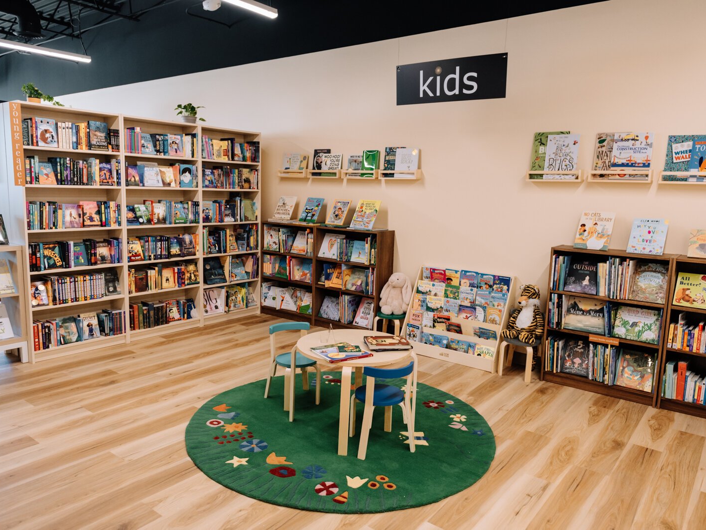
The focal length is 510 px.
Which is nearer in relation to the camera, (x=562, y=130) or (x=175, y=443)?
(x=175, y=443)

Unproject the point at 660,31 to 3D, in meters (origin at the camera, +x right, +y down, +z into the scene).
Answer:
(2.52, -1.91, 4.19)

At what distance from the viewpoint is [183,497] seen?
2.82 metres

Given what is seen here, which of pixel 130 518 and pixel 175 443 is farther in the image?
pixel 175 443

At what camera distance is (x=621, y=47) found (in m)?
4.36

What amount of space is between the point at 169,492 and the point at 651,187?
4.31m

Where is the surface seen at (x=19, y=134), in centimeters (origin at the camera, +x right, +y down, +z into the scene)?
(-300, -117, 456)

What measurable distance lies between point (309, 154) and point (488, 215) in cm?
256

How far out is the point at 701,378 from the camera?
405 centimetres

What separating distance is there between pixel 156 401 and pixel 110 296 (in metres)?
1.83

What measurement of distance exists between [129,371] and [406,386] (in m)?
2.71

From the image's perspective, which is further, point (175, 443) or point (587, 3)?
point (587, 3)

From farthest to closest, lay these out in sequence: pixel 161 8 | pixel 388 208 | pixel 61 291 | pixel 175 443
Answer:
pixel 161 8, pixel 388 208, pixel 61 291, pixel 175 443

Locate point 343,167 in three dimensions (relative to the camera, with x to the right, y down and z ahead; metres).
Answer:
(-0.12, -1.20, 6.25)

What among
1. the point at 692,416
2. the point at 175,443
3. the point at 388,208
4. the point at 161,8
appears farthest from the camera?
the point at 161,8

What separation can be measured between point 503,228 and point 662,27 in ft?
6.88

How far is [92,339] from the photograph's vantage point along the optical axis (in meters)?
5.27

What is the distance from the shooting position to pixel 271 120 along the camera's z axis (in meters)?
6.91

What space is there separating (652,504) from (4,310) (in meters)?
5.46

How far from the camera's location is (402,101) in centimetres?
437

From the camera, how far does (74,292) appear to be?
16.7 feet

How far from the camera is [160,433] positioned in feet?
11.6

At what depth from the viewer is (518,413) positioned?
401 centimetres
